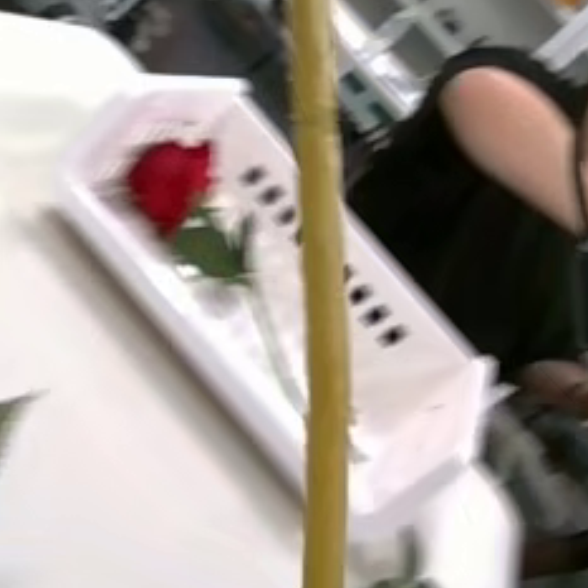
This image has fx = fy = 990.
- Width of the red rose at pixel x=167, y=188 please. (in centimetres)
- 7.8cm
